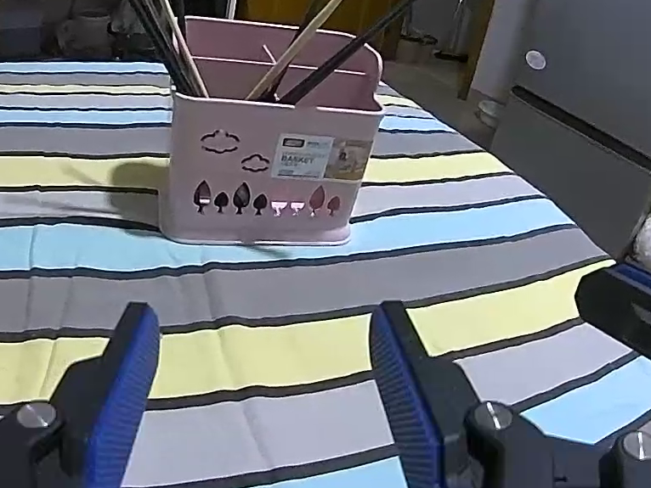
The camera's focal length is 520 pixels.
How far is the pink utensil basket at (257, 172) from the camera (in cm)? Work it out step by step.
Physical span: about 13.8 cm
Opposite edges: (171, 125), (370, 151)
Span in the image = sqrt((370 - 171)^2 + (151 - 125)^2) = 201 px
Depth = focal length * physical span / span in the image = 520 * 13.8 / 201 = 35.7 cm
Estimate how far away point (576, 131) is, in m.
1.141
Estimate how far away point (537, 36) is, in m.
1.185
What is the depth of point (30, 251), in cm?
32.4
